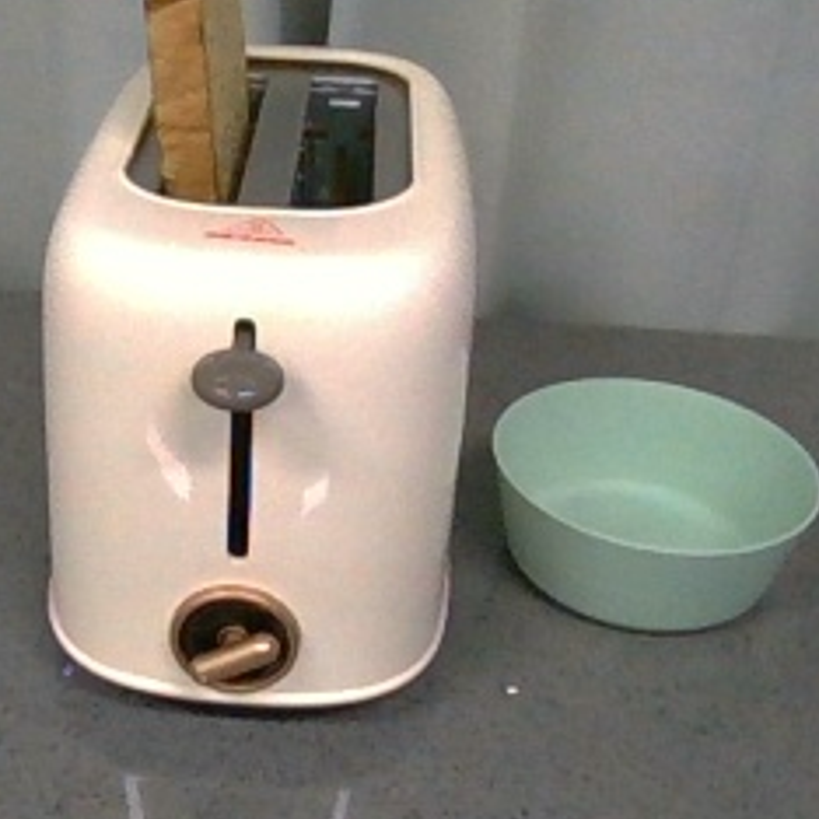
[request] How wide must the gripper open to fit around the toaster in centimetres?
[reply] 11.8 cm
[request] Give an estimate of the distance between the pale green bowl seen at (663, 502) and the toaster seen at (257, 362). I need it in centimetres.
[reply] 26.6 cm
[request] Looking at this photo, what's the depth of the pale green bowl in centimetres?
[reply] 56.4 cm
